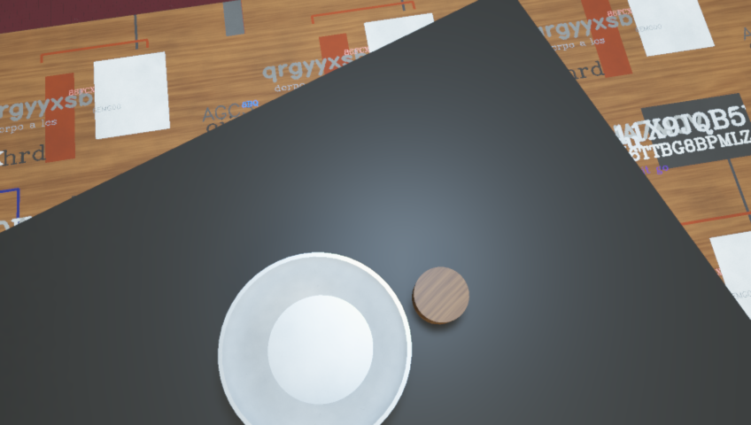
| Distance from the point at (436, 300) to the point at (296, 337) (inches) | 4.4 |
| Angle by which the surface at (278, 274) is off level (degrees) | 66 |
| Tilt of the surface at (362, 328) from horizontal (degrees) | 1 |
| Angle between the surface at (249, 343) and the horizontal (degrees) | 50 |
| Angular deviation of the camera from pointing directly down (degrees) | 15 |
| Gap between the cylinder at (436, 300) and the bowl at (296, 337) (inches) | 0.6 |
